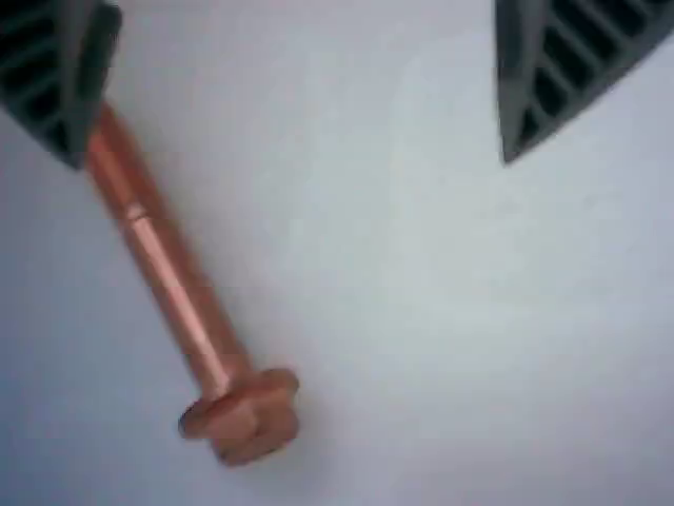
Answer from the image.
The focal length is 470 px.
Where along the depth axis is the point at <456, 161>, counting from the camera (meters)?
approx. 0.203 m

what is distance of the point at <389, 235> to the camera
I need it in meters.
approx. 0.203 m

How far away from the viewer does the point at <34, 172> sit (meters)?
approx. 0.187 m

